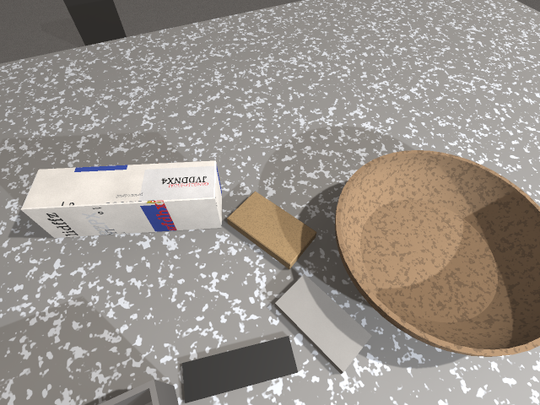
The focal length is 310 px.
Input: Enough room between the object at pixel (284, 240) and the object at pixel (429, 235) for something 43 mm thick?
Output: No
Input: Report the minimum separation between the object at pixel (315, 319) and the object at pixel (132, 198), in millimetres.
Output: 84
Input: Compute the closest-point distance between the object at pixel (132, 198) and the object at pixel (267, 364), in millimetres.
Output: 104
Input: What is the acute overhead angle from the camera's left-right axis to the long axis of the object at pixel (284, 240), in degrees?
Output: 39
